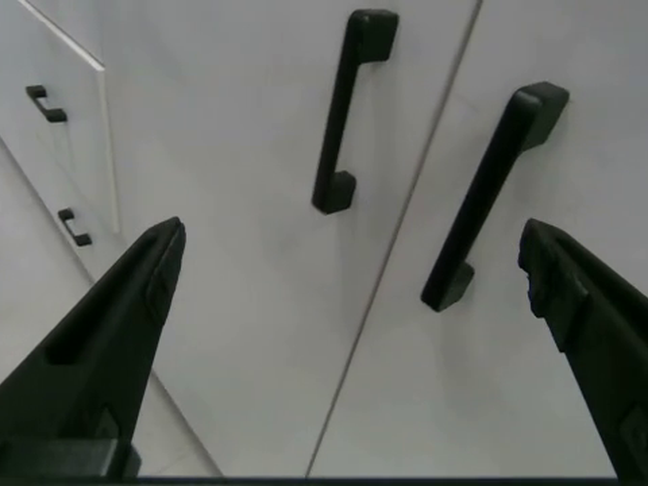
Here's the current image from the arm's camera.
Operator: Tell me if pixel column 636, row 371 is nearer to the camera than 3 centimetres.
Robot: No
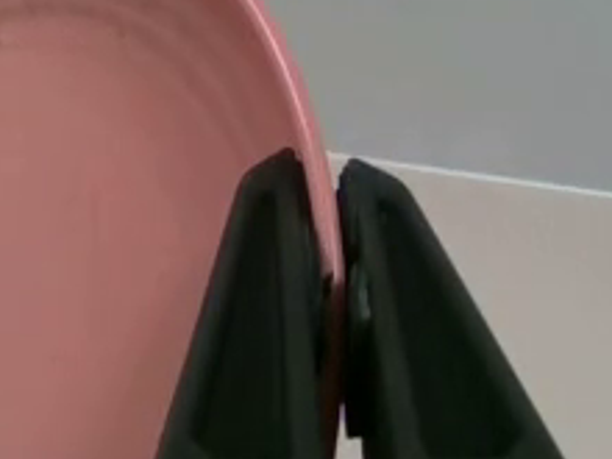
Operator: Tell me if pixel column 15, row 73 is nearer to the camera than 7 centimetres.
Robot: No
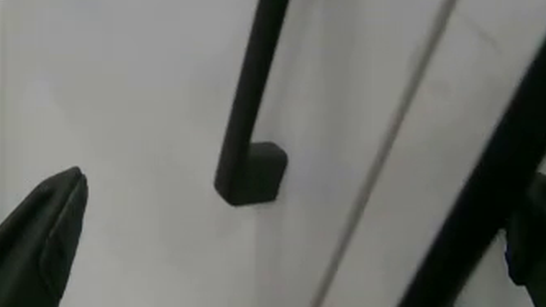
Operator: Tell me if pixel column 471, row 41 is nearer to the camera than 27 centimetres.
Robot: Yes
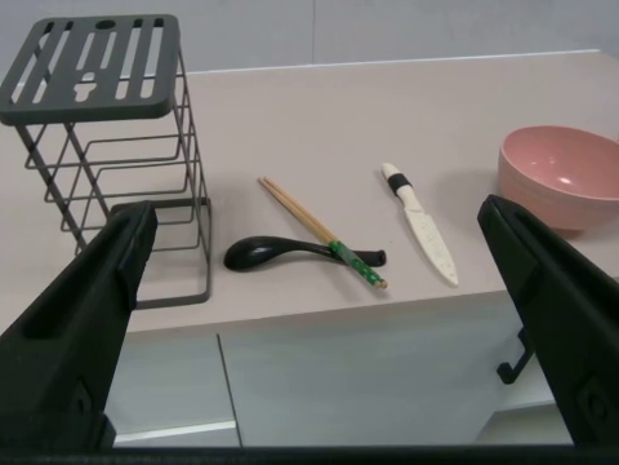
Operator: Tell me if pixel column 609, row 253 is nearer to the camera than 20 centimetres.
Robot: No
